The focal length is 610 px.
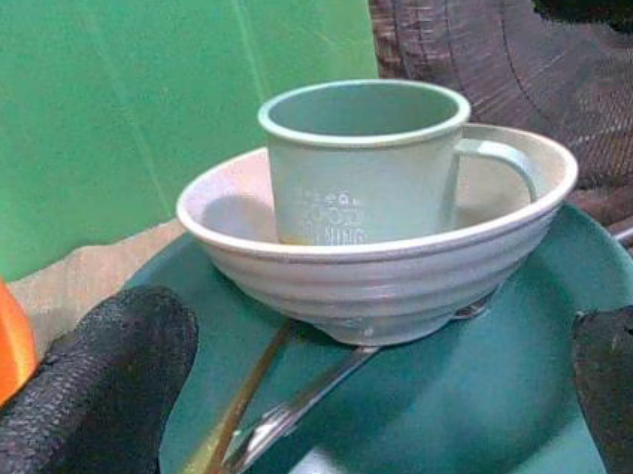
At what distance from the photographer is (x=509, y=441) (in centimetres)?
20.2

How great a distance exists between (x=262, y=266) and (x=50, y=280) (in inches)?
8.91

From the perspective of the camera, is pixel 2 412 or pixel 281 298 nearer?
pixel 2 412

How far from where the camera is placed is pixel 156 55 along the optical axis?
35.4 centimetres

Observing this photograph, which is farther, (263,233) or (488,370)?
(263,233)

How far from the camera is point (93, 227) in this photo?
1.258 feet

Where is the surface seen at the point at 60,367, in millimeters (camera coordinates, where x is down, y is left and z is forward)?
(15, 29, 69)

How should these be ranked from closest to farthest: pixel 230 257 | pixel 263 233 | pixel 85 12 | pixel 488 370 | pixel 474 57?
pixel 230 257
pixel 488 370
pixel 263 233
pixel 85 12
pixel 474 57

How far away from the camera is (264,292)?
20.6 cm

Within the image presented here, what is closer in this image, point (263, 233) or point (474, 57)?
point (263, 233)

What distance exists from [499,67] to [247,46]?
314 mm

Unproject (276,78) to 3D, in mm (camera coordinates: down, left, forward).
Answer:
(-98, 25, 390)

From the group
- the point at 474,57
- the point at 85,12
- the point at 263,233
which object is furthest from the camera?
the point at 474,57

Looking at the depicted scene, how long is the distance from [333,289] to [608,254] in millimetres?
114

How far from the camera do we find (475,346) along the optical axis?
0.789 ft

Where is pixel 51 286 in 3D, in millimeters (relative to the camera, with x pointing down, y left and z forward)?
(30, 157, 363)

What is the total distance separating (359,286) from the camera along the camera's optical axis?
0.621ft

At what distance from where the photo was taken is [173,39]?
0.355m

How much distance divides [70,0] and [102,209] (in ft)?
0.392

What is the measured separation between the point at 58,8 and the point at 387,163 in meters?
0.214

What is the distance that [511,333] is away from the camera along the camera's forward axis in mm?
239

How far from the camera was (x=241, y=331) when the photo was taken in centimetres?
27.0

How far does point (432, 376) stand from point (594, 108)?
0.529 metres
